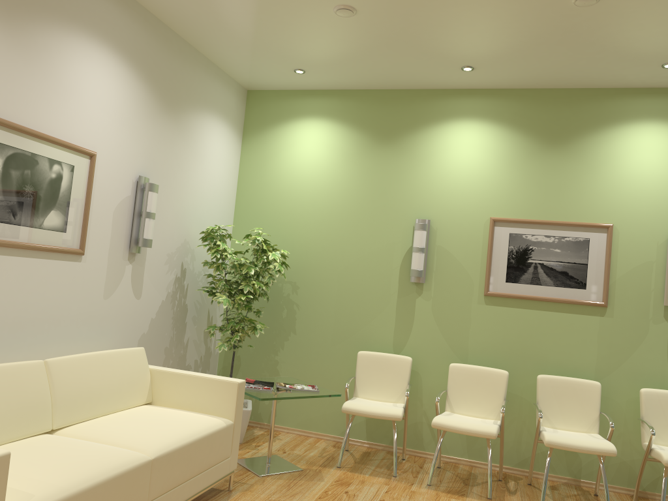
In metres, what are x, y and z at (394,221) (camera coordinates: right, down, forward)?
(0.57, -0.27, 5.40)

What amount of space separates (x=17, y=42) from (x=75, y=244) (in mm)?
1253

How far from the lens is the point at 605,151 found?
492 centimetres

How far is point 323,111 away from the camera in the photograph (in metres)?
5.69

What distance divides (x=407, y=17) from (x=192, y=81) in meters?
1.97

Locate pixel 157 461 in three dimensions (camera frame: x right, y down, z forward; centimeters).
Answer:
(-92, 110, 300)

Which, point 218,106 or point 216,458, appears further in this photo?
point 218,106

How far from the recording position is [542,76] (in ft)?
15.9

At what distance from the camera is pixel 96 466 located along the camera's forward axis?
2668 millimetres

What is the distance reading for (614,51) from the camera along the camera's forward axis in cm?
424

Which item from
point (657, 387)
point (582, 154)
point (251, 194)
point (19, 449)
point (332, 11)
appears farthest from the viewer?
point (251, 194)

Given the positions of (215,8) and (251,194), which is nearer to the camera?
(215,8)

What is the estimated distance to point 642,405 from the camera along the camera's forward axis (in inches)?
177

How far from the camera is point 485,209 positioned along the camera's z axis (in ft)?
16.9

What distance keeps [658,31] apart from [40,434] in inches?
179

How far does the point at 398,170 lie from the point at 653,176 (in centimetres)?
215

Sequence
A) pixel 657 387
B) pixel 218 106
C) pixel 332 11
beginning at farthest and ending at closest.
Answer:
pixel 218 106, pixel 657 387, pixel 332 11

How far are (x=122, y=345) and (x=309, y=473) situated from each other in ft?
5.62

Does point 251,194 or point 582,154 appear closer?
point 582,154

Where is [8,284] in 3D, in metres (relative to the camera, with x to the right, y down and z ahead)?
(-1.86, 0.20, 3.31)

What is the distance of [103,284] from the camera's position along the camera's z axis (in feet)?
13.4

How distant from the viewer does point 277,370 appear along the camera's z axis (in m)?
5.61

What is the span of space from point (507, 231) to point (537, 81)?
131 cm
